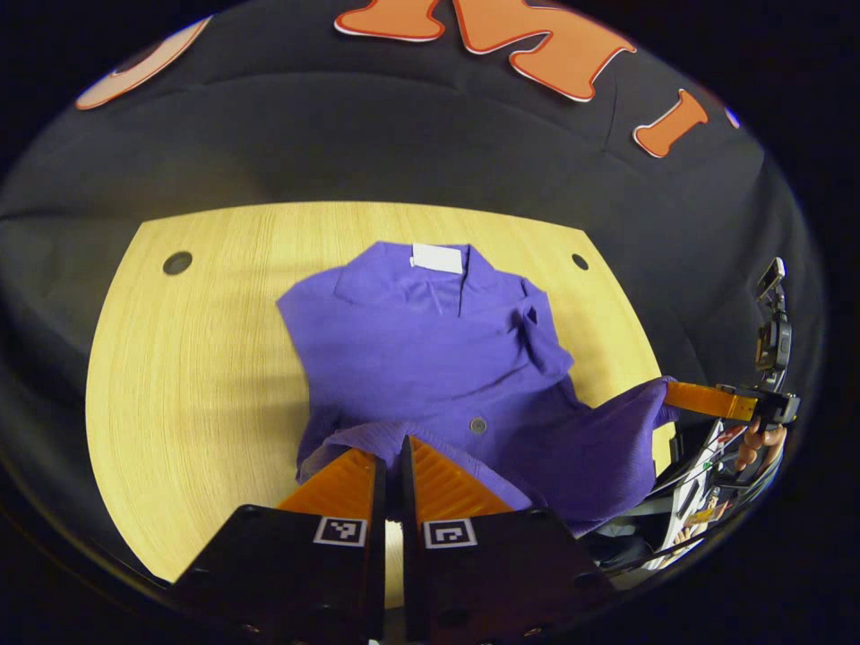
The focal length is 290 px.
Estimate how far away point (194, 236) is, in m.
0.401
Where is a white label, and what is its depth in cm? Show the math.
Location: (441, 258)
Edge pixels: (412, 254), (462, 262)
Size in pixels = sqrt((462 - 412)**2 + (262 - 254)**2) = 51 px
Real size ~ 8.7 cm
Distance from the camera = focal length * real size / size in pixels = 290 * 8.7 / 51 = 49.5 cm
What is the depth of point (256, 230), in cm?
43.1
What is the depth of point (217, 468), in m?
0.242
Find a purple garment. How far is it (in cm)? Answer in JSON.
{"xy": [433, 356], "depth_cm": 37.2}
